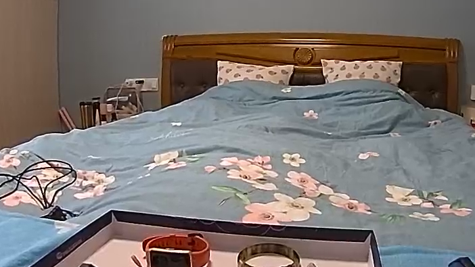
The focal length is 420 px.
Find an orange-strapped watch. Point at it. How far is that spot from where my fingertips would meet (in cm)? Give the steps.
Where the fingertips would meet: at (275, 266), depth: about 12.9 cm
Orange-strapped watch: at (177, 252), depth: about 37.7 cm
Ahead = object depth - fingertip depth = 37.7 - 12.9 = 24.8 cm
Right of the fingertips: about -9.0 cm
Down from the fingertips: about 5.8 cm
Total distance = sqrt(ahead^2 + right^2 + down^2) = sqrt(24.8^2 + (-9.0)^2 + 5.8^2) = 27.0 cm
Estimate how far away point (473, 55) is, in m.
2.221
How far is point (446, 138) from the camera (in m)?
1.478
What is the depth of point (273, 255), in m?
0.429
